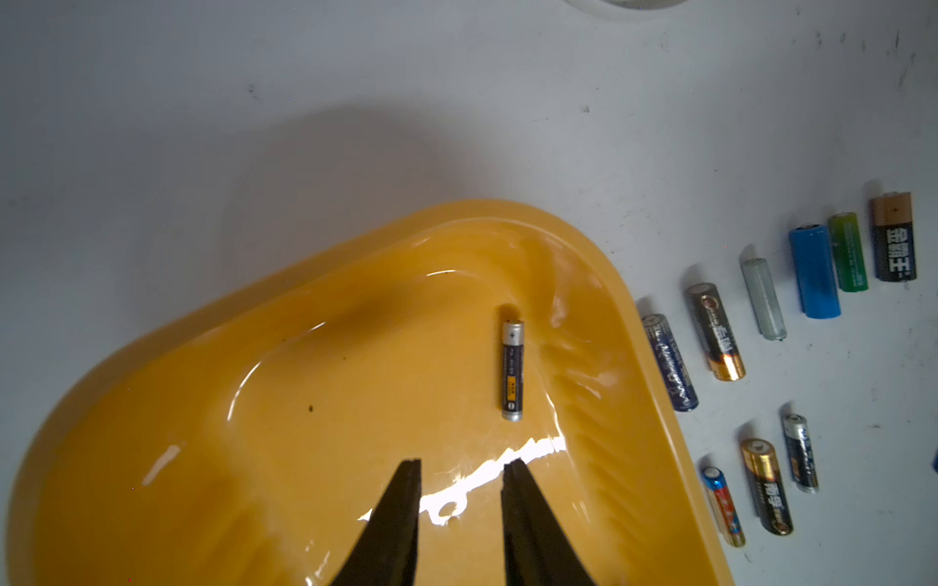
from the fingertips, is the slim black-and-silver battery at (513, 328) under 0.1 m away
(Y/N)
Answer: Y
How far forward, along the gripper's axis, is the black-and-copper battery at (760, 458) from the tips of the jaws, in m? A rough figure will do.
Answer: Around 0.06 m
How far forward, along the gripper's axis, is the half-hidden battery at (659, 334) from the tips of the jaws, in m? A rough figure will do.
Answer: Around 0.08 m
Where's the black-and-copper battery at (760, 458) relative to the claw, left or right?
Answer: Right
so is the half-hidden battery at (659, 334) left of the tool tip or what
(Y/N)
Answer: N
